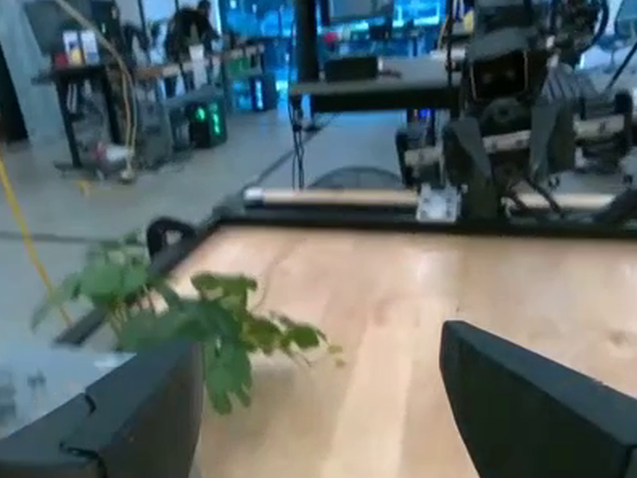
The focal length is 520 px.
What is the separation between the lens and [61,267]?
269.1 cm

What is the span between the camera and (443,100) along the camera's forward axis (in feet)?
3.67

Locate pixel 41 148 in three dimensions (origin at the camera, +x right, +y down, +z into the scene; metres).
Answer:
(-2.648, -0.861, 4.734)

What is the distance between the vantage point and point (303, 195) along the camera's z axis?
0.87 meters

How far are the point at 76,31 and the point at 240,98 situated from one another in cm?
165.5

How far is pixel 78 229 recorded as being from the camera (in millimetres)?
3214

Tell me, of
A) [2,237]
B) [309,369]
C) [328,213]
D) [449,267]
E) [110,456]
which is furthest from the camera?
[2,237]

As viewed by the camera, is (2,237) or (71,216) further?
(71,216)

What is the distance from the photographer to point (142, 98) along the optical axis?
174.91 inches

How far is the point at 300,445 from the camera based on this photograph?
363mm

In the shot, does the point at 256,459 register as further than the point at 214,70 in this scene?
No

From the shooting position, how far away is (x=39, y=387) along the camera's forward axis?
18.9 centimetres

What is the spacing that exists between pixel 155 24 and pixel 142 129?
94.4 centimetres

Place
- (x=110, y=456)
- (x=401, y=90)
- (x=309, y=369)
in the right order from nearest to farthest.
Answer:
(x=110, y=456) → (x=309, y=369) → (x=401, y=90)

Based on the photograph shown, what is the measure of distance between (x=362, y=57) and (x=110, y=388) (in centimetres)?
117.3

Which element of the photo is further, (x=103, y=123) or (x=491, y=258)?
(x=103, y=123)

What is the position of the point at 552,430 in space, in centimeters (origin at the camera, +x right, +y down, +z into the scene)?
(3.1, 2.6, 7.3)

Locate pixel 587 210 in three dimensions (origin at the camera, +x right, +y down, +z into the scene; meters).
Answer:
(0.344, -0.037, 0.703)

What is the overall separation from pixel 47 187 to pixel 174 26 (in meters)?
1.79

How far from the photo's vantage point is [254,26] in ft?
16.12

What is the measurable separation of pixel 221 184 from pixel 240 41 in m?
1.77

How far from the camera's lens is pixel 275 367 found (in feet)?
1.46

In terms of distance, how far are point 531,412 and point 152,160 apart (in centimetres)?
486.2
